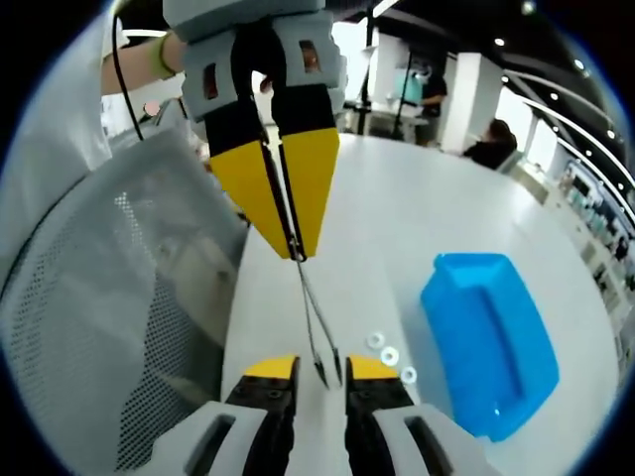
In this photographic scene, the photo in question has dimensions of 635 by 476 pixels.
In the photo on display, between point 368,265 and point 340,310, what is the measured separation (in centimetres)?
6.7

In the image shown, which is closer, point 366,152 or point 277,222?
point 277,222

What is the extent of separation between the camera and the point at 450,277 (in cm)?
14.9

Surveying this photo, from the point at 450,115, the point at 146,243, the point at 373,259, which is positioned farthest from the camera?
the point at 450,115

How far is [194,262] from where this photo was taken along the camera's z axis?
18.4cm

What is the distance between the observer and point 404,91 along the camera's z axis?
1.204 m

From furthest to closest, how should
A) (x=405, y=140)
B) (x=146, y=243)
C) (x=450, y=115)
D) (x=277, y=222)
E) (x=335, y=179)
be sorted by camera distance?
(x=450, y=115) → (x=405, y=140) → (x=335, y=179) → (x=146, y=243) → (x=277, y=222)

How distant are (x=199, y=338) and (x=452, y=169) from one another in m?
0.736

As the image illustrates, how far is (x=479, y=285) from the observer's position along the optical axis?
205mm

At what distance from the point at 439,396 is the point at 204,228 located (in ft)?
0.915

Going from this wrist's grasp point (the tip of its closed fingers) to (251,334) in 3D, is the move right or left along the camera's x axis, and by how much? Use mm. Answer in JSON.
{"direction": "left", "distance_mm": 62}

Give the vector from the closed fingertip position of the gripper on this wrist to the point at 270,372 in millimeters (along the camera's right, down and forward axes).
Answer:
(-27, -8, -42)

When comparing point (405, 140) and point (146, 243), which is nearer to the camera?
point (146, 243)

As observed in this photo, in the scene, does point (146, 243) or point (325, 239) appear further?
point (325, 239)

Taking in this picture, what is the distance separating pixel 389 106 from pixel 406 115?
476mm

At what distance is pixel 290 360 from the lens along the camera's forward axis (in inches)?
3.80

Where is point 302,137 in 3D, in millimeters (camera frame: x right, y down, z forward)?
(-7, -43, 69)

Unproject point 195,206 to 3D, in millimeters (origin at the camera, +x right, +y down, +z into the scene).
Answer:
(-129, -49, 187)

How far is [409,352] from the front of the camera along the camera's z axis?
0.523 ft

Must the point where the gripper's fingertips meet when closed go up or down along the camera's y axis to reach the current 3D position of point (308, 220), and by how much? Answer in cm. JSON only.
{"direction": "up", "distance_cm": 7.4}

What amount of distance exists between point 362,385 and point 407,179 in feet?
1.402

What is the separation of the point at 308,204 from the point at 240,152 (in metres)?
0.035

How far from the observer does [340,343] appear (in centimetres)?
16.5

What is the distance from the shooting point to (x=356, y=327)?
6.94 inches

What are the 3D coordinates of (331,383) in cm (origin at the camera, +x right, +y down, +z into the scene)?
(0.9, 10.0, 14.0)

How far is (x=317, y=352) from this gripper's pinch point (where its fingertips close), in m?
0.037

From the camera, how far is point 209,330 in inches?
6.90
